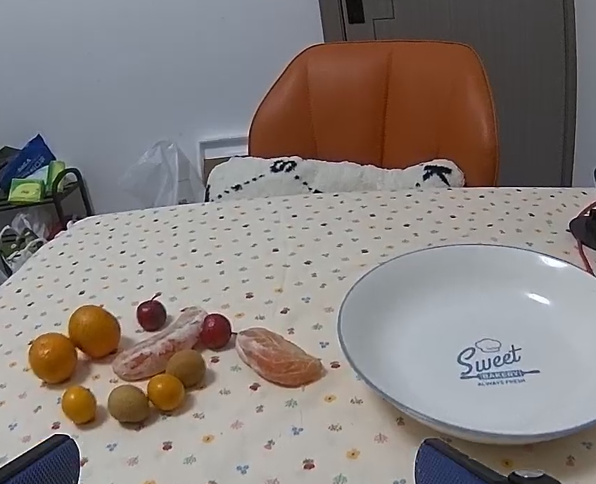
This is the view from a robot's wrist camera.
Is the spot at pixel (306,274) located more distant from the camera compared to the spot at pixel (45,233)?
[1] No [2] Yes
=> [1]
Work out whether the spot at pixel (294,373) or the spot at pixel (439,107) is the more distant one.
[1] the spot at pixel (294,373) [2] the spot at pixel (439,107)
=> [2]
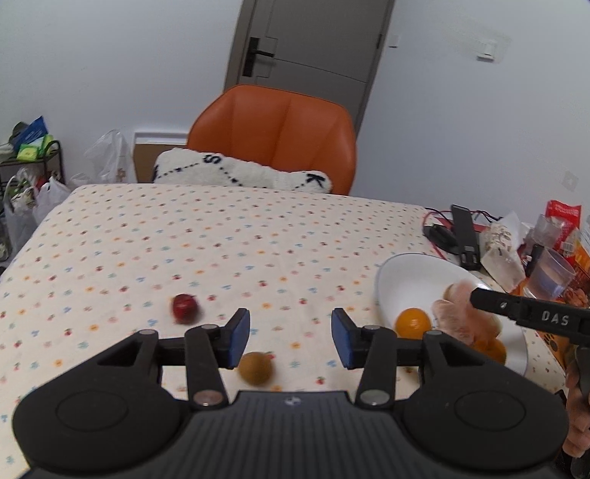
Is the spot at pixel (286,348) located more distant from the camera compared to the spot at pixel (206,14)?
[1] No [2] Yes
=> [1]
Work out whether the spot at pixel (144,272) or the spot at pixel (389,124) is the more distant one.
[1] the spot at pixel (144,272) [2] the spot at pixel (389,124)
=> [2]
